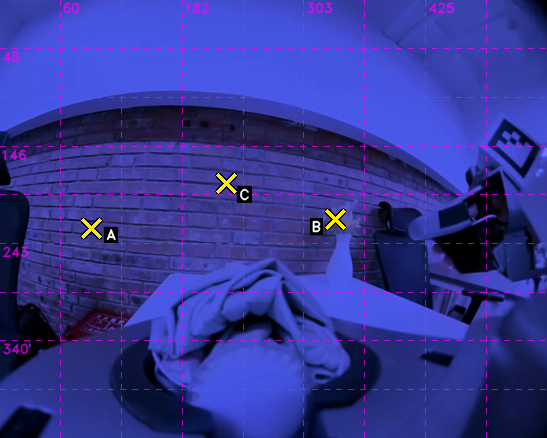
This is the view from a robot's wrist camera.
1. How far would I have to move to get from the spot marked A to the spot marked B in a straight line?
100.0cm.
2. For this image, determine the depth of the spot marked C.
64.4cm.
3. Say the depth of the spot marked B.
59.6cm.
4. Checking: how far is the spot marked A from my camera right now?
45.1cm.
